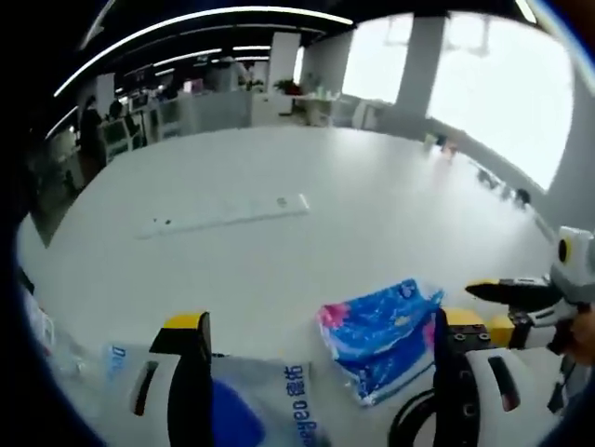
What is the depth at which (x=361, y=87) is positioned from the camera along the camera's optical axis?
2947 millimetres

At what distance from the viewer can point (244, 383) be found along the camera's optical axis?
11.8 centimetres

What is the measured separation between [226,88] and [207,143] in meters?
1.921

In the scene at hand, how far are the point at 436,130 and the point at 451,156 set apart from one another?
5.006ft

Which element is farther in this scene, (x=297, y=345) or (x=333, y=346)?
(x=297, y=345)

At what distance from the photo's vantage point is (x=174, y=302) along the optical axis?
0.167 meters

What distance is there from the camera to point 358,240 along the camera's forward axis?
0.281 metres

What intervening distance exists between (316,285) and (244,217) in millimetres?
155

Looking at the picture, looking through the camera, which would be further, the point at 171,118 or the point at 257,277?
the point at 171,118

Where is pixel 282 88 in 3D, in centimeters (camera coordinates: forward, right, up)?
(263.1, -57.9, 230.4)

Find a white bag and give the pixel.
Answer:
(254,408)

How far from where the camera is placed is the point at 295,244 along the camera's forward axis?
0.855 feet

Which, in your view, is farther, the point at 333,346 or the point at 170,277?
the point at 170,277

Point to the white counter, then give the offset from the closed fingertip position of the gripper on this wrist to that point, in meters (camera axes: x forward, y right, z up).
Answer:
[279, 242], offset (0.135, -0.048, 0.032)

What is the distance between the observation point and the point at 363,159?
0.544 m

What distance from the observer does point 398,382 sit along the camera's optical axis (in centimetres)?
13.4

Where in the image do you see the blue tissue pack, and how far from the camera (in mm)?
[379,332], 157 mm

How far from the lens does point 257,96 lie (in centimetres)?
217.7

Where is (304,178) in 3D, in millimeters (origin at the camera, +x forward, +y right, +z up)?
(404, -27, 105)
